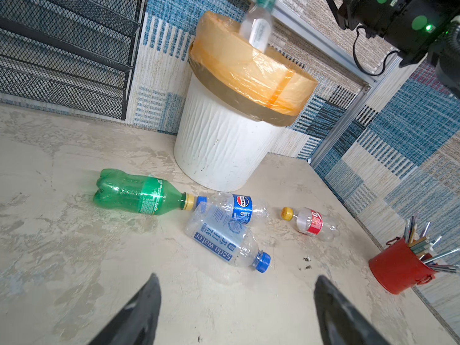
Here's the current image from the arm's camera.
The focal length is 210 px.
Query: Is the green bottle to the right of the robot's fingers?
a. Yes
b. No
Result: b.
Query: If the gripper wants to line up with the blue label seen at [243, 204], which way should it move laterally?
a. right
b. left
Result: a.
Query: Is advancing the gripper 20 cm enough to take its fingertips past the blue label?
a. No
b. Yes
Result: a.
